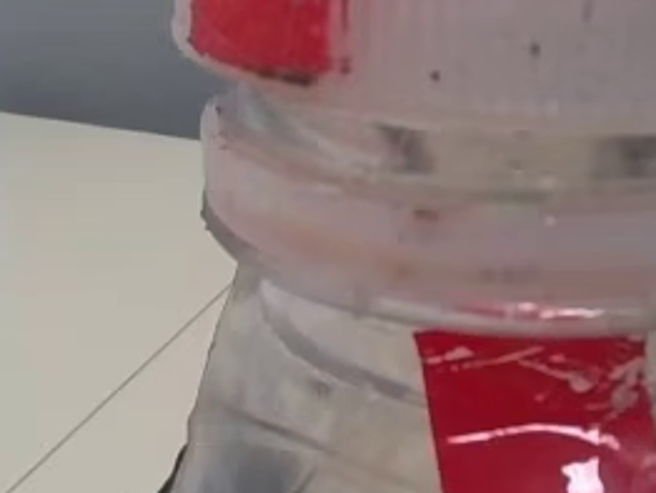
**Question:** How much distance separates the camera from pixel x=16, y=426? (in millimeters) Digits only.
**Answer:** 416

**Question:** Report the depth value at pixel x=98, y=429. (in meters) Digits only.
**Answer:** 0.411

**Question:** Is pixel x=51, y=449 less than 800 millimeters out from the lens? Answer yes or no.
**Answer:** Yes.

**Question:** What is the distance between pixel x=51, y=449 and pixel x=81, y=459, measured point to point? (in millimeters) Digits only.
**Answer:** 15

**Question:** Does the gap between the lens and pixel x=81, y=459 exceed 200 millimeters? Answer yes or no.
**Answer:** Yes.

